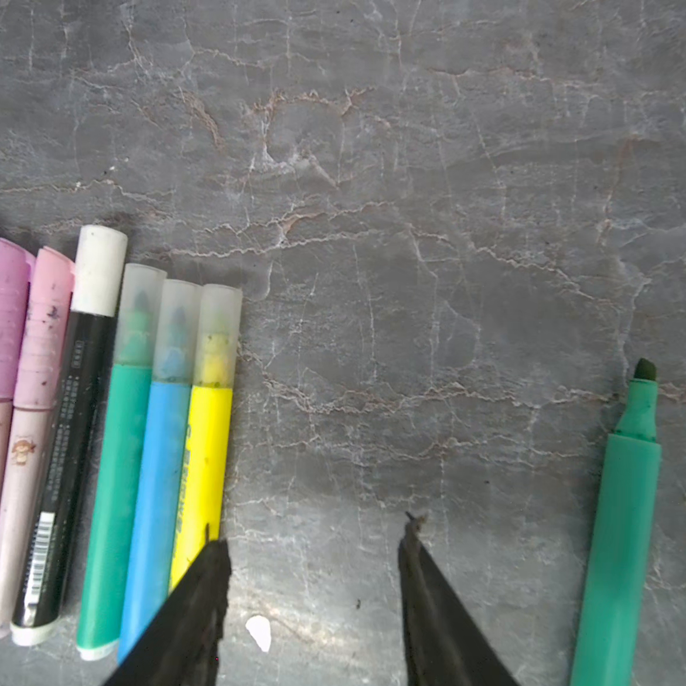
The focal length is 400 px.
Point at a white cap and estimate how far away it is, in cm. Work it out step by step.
Pixel: (101, 255)
Edge pixels: (90, 313), (105, 227)
Apparent size = √((105 − 90)² + (313 − 227)²) = 87 px
Real size ≈ 3.1 cm
Depth = focal length × real size ÷ apparent size = 400 × 3.1 ÷ 87 = 14.3 cm
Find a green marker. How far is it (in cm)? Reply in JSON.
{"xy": [628, 491], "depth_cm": 13.3}
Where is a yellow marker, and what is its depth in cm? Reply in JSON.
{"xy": [221, 301], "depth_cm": 14.8}
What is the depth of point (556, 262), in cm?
15.2
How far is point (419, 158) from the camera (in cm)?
15.8
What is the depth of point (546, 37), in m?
0.158
